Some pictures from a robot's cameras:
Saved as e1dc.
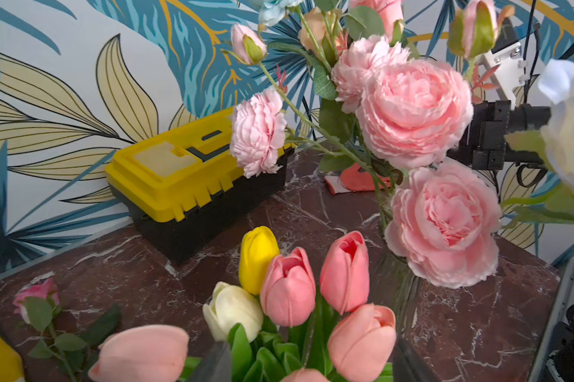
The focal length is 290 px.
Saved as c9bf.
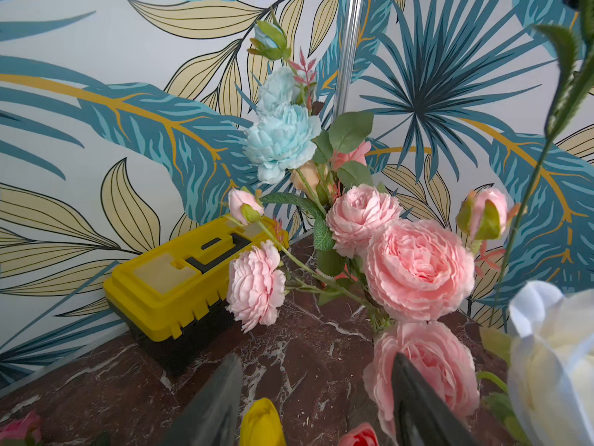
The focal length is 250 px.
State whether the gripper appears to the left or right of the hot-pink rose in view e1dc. left
